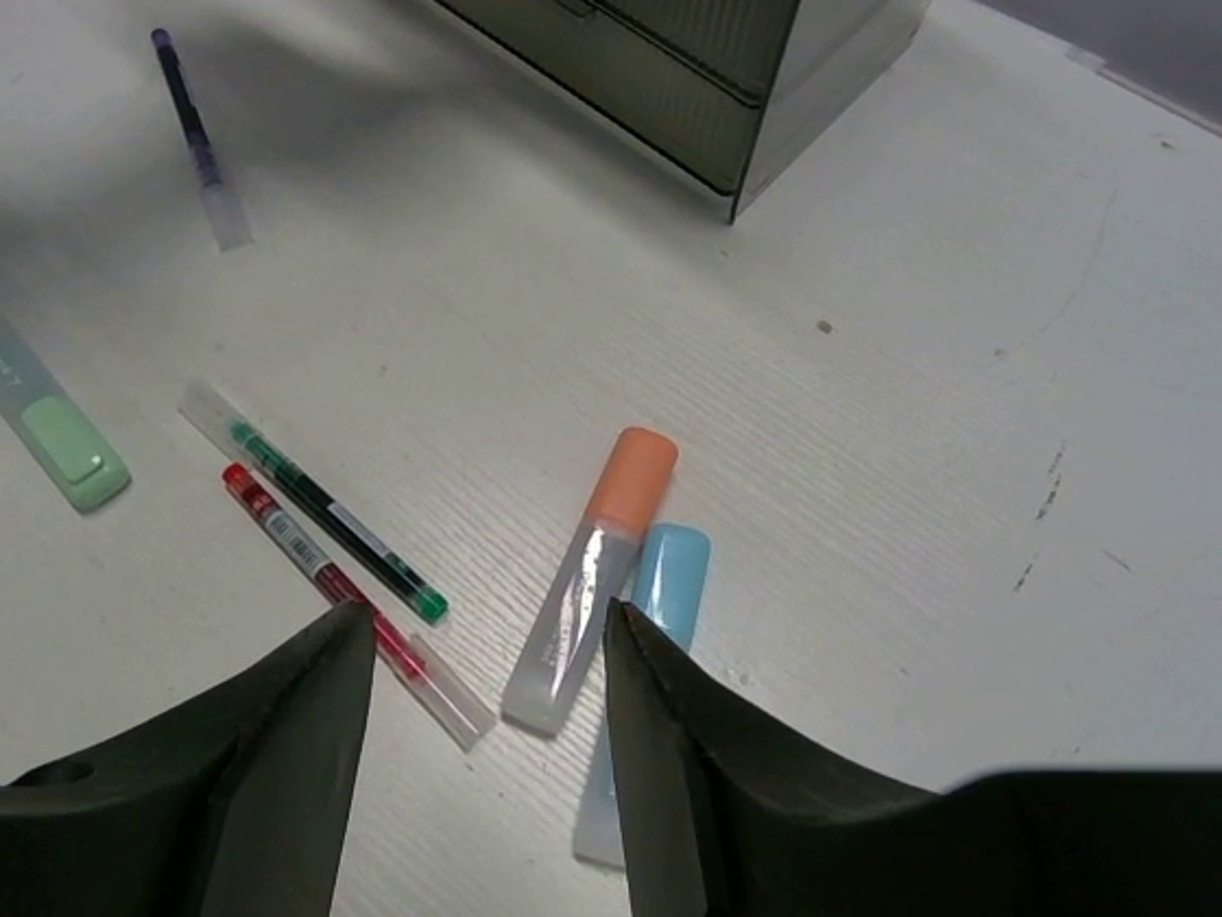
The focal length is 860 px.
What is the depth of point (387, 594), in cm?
31.6
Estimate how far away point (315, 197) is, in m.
0.39
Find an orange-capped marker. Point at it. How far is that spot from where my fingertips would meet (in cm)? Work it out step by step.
Where the fingertips would meet: pixel (488, 623), depth ≈ 14.9 cm
Orange-capped marker: pixel (550, 669), depth ≈ 29.8 cm
Forward = object depth − fingertip depth = 29.8 − 14.9 = 14.9 cm
Right of the fingertips ≈ 1.6 cm
Down from the fingertips ≈ 3.2 cm
Distance = √(forward² + right² + down²) = √(14.9² + 1.6² + 3.2²) = 15.3 cm
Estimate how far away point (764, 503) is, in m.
0.33
